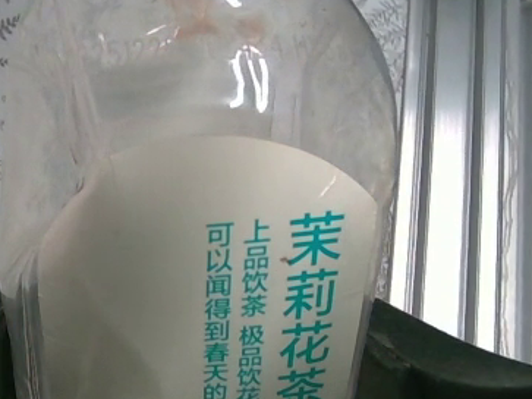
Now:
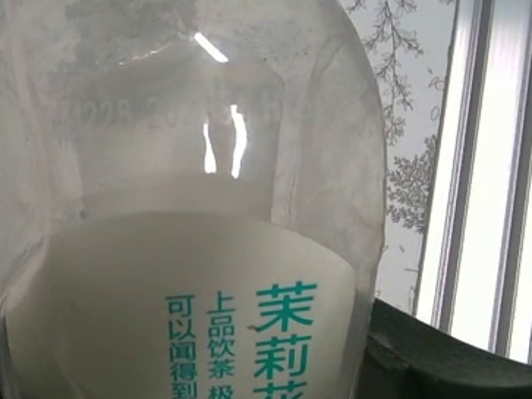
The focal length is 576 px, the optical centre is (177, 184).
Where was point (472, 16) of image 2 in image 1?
[417, 104]
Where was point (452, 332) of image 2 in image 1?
hidden
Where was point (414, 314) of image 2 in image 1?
hidden
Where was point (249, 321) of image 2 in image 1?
moved
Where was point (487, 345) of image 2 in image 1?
hidden
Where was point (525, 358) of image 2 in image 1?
out of view
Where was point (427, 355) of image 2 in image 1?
on the gripper
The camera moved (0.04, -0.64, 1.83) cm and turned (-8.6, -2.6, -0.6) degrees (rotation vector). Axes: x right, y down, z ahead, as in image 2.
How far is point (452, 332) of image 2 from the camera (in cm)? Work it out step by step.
Match in image 1: hidden, so can't triangulate
Depth: about 30.0 cm
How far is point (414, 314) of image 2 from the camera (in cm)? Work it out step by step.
Match in image 1: hidden, so can't triangulate
Depth: about 30.3 cm
